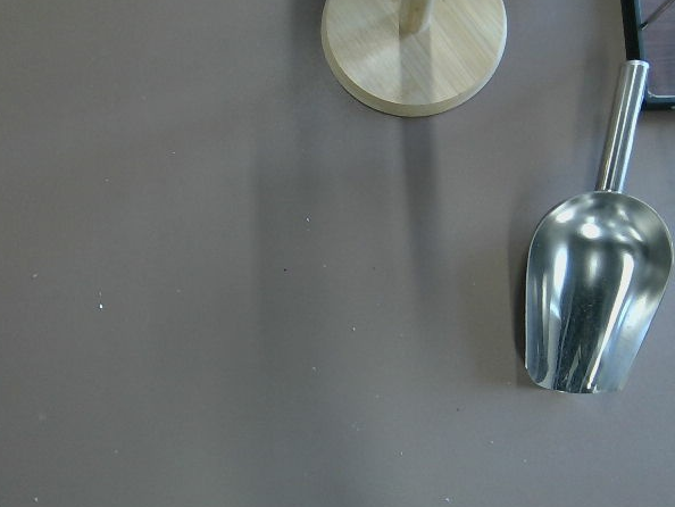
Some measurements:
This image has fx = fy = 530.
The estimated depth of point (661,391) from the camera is 39.1 centimetres.
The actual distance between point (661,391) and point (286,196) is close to 31.9 centimetres.
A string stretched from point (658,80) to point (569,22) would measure 8.3 centimetres.
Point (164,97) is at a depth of 43.5 centimetres.
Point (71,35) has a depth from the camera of 44.5 centimetres.
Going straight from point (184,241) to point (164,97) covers 12.4 centimetres.
